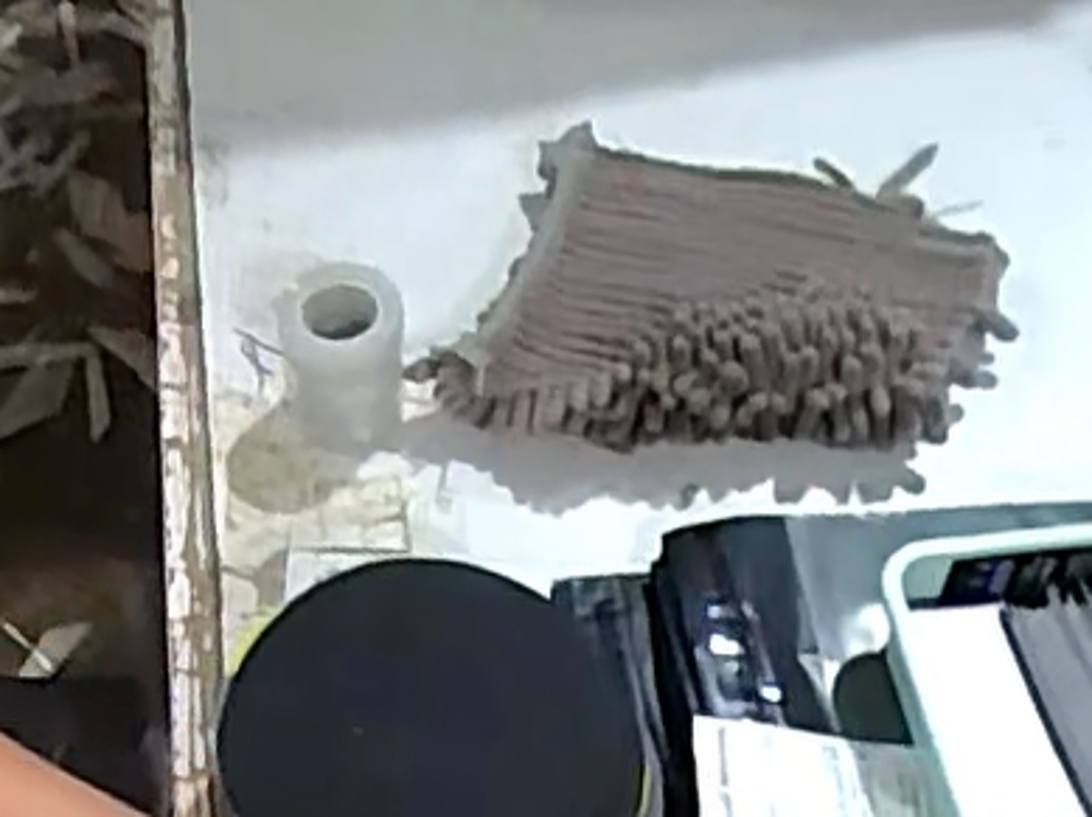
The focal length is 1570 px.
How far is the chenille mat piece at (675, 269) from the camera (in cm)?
69.9
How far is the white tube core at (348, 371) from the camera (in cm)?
66.4
